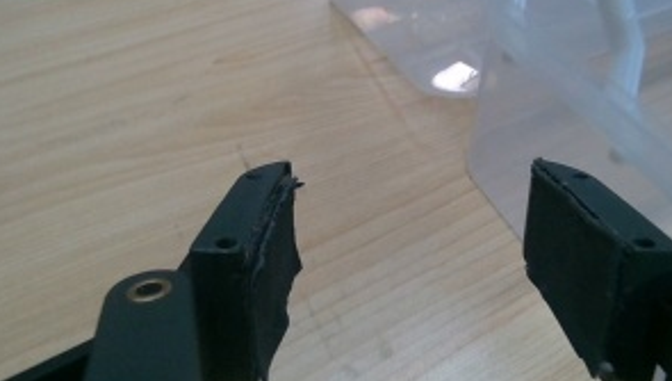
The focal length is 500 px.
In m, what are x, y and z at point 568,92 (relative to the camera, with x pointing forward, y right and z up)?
(0.164, 0.079, 0.033)

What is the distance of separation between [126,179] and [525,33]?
21.4cm

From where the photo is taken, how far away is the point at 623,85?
15.2 centimetres

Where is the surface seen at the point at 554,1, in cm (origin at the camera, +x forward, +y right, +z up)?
(18.0, 8.3, 7.1)

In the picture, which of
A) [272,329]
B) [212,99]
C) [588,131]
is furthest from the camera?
[212,99]

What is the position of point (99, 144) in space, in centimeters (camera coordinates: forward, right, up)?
(29.2, -13.7, 2.7)

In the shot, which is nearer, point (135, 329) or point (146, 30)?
point (135, 329)

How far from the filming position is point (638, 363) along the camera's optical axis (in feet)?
0.24

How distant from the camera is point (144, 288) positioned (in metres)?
0.07

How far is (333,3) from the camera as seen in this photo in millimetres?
367

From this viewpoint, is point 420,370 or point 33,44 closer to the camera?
point 420,370

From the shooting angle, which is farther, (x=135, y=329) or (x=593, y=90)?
(x=593, y=90)

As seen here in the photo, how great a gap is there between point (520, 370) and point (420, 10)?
7.50 inches

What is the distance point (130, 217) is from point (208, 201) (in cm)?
3.9

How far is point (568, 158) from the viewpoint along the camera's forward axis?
0.19 metres

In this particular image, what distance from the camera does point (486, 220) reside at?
9.59 inches

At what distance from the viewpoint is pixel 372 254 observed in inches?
9.29

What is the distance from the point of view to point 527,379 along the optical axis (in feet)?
0.64

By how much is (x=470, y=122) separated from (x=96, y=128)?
22.2cm

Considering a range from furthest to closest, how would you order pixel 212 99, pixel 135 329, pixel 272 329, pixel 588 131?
pixel 212 99 > pixel 588 131 > pixel 272 329 > pixel 135 329

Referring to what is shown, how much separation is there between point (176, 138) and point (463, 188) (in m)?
0.17

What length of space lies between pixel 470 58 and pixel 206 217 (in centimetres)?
17.0

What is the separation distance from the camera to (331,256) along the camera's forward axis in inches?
9.33
